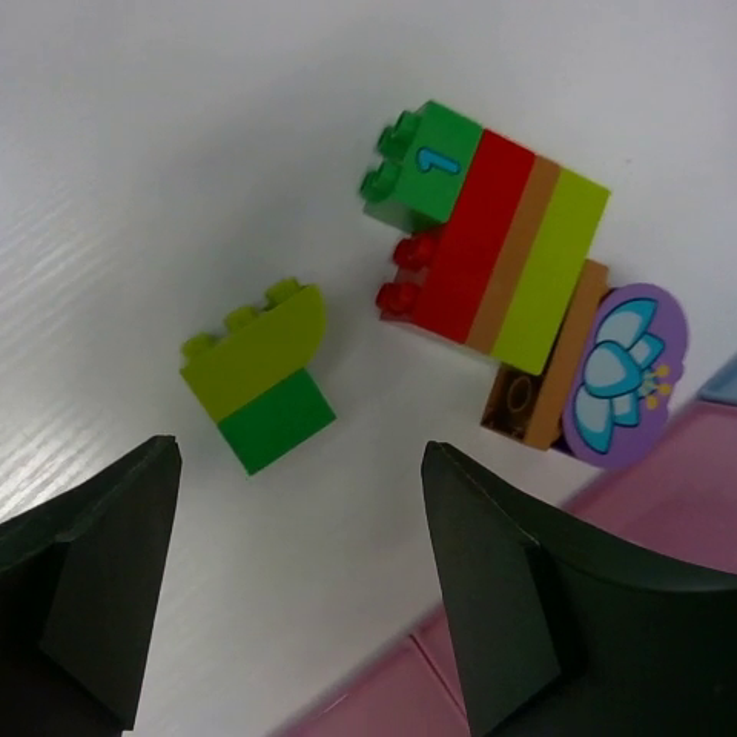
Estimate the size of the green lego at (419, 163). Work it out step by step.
True span ~ 3.9 cm
Endpoints: (395, 226), (442, 106)
Span in the image = sqrt((442 - 395)**2 + (226 - 106)**2) = 129 px
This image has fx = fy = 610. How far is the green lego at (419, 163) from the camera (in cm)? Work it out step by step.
Depth = focal length * true span / span in the image = 610 * 3.9 / 129 = 18.4 cm
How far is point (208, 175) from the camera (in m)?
0.198
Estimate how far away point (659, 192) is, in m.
0.228
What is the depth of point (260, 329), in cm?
17.5
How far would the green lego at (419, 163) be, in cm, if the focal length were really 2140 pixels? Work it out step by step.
Depth = focal length * true span / span in the image = 2140 * 3.9 / 129 = 64.7 cm
